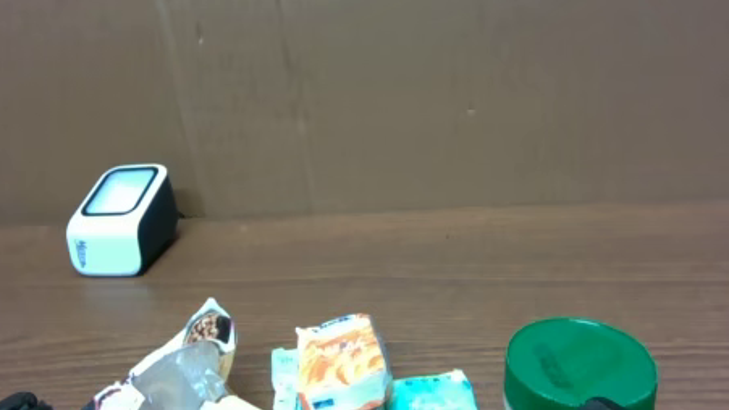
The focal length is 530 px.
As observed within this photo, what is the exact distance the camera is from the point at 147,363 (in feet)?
1.11

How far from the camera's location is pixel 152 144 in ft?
2.15

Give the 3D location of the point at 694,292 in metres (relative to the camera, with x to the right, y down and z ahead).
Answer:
(0.258, 0.070, 0.428)

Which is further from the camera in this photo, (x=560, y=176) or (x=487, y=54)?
(x=560, y=176)

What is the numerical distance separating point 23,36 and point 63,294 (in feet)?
1.10

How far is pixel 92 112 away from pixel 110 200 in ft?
0.50

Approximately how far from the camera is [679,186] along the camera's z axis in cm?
58.2

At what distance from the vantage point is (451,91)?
57.6 centimetres

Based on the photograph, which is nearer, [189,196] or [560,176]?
[560,176]

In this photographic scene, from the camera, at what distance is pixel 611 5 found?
1.721ft

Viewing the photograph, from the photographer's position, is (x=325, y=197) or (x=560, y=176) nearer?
(x=560, y=176)

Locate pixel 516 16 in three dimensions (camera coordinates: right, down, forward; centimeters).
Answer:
(14.9, -18.5, 53.9)

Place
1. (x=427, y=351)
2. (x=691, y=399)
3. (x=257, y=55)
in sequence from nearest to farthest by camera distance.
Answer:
(x=691, y=399) < (x=427, y=351) < (x=257, y=55)

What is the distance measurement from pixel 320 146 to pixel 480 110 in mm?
184

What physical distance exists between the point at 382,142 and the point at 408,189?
64 millimetres

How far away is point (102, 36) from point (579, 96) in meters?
0.54

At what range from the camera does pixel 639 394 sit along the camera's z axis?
226mm

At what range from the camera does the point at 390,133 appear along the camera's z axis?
60.5cm

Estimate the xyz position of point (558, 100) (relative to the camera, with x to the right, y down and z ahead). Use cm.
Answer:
(20.0, -10.7, 56.5)

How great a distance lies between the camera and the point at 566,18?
1.752 ft

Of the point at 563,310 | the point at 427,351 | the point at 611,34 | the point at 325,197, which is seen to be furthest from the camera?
the point at 325,197

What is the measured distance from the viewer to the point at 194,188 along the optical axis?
672 mm

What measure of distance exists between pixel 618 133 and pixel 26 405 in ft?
1.94
